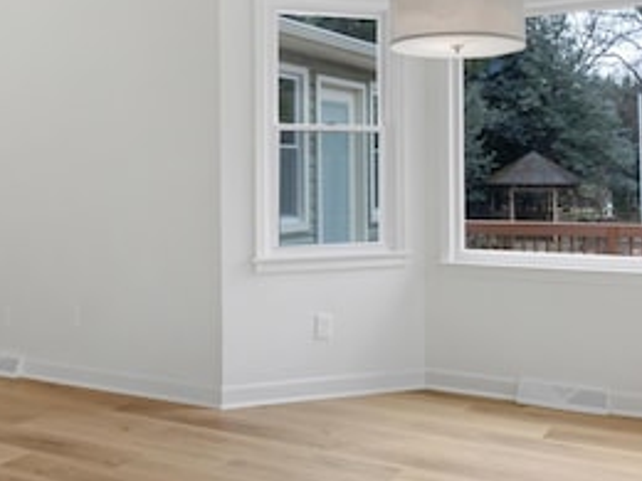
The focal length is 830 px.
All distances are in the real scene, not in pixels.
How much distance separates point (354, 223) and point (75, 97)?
1838mm

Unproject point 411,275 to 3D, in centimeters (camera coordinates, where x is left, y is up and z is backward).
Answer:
(-53, -20, -477)

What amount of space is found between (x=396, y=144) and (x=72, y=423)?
2265 millimetres

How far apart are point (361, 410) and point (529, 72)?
2.07 m

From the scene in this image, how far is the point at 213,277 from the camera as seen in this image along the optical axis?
4605 mm

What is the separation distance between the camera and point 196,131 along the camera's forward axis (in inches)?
182

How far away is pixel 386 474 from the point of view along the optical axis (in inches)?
138

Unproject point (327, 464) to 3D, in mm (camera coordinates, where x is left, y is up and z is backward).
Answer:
(-38, -978, -3656)

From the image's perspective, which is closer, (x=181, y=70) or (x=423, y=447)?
(x=423, y=447)

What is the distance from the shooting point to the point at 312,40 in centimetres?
471

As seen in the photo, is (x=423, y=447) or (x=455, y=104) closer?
(x=423, y=447)

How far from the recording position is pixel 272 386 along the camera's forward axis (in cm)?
467

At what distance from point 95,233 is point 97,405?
1.01 m

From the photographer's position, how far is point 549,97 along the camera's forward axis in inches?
176

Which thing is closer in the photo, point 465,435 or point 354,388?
point 465,435

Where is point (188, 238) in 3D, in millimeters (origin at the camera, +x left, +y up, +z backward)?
(716, 17, -4690)

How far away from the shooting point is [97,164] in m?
5.03

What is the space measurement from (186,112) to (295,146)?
622 mm

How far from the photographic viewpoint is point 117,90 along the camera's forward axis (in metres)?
4.92

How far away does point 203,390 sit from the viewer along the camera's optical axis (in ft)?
15.4

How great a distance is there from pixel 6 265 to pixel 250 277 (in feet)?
5.98
